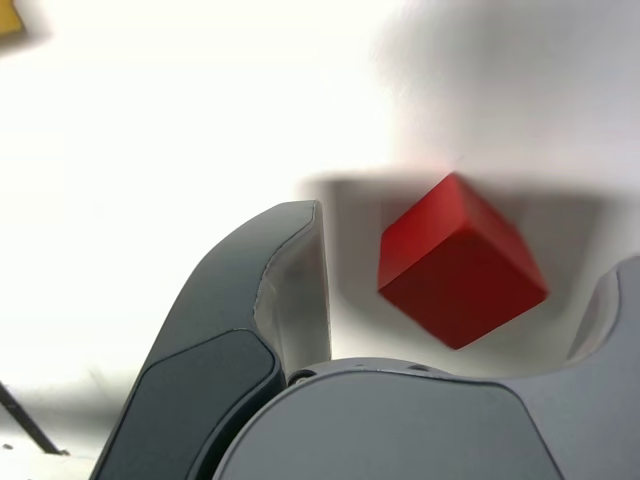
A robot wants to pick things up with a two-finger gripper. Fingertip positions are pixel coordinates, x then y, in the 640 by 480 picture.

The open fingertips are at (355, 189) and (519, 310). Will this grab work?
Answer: Yes

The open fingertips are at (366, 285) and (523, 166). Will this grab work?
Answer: Yes

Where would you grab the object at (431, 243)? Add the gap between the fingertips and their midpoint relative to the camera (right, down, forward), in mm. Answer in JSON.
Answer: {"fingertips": [[369, 290], [533, 170]], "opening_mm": 80, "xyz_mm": [49, -1, 154]}

